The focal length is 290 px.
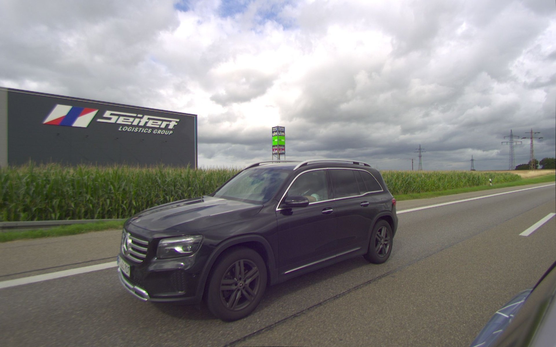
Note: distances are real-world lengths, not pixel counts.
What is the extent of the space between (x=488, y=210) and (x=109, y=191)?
14.3 metres

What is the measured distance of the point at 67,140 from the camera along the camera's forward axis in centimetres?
4674

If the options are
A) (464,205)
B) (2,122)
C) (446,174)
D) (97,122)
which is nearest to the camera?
(464,205)

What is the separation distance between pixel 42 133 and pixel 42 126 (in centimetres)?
108

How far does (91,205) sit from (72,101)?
4519 cm

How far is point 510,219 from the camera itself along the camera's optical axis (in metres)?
9.19

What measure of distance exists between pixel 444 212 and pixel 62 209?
549 inches

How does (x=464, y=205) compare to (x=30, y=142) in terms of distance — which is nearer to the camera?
(x=464, y=205)

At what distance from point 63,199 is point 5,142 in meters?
45.6

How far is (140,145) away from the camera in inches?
2133

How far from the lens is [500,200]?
588 inches

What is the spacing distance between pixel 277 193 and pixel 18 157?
5355 cm

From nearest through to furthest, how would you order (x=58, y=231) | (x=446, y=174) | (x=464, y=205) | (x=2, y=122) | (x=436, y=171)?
1. (x=58, y=231)
2. (x=464, y=205)
3. (x=446, y=174)
4. (x=436, y=171)
5. (x=2, y=122)

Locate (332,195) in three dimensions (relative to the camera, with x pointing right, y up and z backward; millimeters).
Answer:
(779, -321, -3836)

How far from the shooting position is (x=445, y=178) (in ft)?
109

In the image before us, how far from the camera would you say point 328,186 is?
4.63m

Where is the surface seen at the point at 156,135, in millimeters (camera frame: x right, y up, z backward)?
(-23067, 6515, -56371)

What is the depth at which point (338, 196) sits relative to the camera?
421 centimetres

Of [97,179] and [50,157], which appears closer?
[97,179]

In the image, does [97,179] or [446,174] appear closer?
[97,179]

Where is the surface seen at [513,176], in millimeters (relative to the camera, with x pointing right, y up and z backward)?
(43219, -1031, -51928)

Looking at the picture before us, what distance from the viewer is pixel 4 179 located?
29.1 feet

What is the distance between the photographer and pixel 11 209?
8.92m
